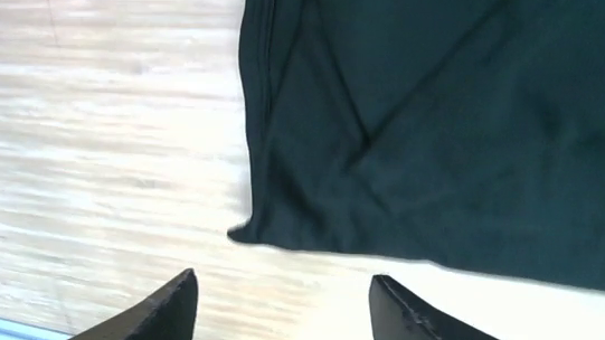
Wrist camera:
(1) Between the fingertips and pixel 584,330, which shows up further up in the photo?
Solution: The fingertips.
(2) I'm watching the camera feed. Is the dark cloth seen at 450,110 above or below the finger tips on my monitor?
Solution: Above.
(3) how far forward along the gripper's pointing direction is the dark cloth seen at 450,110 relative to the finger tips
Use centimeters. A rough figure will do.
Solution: 9 centimeters.
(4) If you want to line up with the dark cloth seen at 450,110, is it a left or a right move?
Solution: Right.
